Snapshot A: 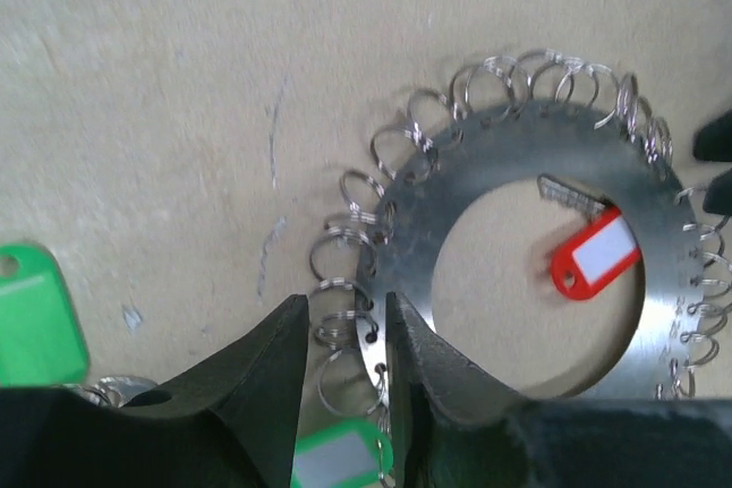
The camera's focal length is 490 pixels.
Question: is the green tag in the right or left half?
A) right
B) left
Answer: B)

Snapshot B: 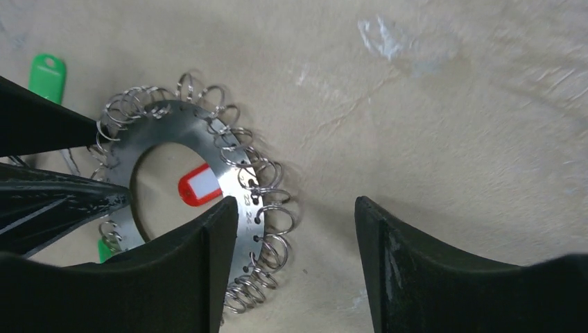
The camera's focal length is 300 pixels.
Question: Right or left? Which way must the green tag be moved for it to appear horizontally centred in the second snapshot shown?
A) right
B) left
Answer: A)

